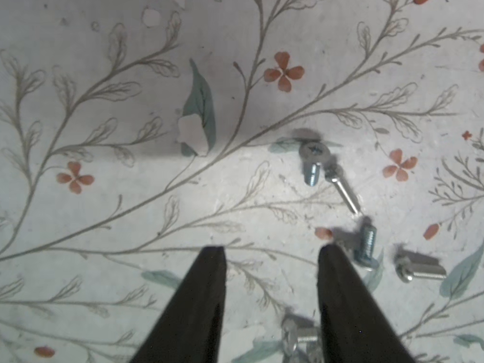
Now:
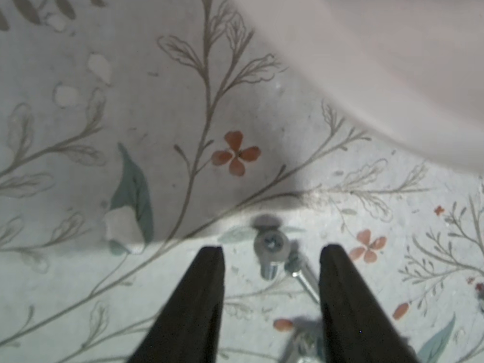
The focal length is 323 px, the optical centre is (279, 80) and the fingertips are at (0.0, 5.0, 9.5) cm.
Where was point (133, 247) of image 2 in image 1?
[199, 150]
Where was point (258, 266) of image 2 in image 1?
[302, 175]
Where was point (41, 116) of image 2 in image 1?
[132, 34]
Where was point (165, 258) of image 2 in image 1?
[224, 162]
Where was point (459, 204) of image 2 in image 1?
out of view
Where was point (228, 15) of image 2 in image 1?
out of view
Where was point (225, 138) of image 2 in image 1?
[275, 57]
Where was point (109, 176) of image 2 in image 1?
[182, 87]
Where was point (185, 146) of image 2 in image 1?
[242, 63]
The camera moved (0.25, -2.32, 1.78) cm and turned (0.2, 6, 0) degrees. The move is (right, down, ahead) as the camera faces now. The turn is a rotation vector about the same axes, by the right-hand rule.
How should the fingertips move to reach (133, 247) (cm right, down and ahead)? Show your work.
Match in image 1: (199, 150)
Lens distortion: small
With the camera's turn undone = (199, 150) rotated by (-0.2, -6, 0) degrees = (162, 153)
Shift in y = 153 − 247 = -94 px
Pixels from centre = 153 − 80 = 73 px
Depth = (focal length × move down − pixels from centre × move ahead) / shift = (323 × (-2.32) − 73 × 1.78) / (-94) = (-749.36 − 129.94) / (-94) = -879.3 / (-94) = 9.4 cm
Right of the camera ≈ -4.2 cm
Down from the camera ≈ 4.5 cm
From the fingertips = (right, down, depth) − fingertips = (-4.2, 4.5, 9.4) − (0.0, 5.0, 9.5) = (-4.2, -0.5, -0.1) cm
Between the fingers? maybe
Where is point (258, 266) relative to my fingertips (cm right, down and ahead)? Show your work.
Match in image 1: (302, 175)
Lens distortion: small
With the camera's turn undone = (302, 175) rotated by (-0.2, -6, 0) degrees = (268, 176)
Shift in y = 176 − 266 = -90 px
Pixels from centre = 176 − 80 = 96 px
Depth = (focal length × move down − pixels from centre × move ahead) / shift = (323 × (-2.32) − 96 × 1.78) / (-90) = (-749.36 − 170.88) / (-90) = -920.24 / (-90) = 10.2 cm
Right of the camera ≈ -0.7 cm
Down from the camera ≈ 5.5 cm
From the fingertips = (right, down, depth) − fingertips = (-0.7, 5.5, 10.2) − (0.0, 5.0, 9.5) = (-0.7, 0.5, 0.7) cm
Between the fingers? yes
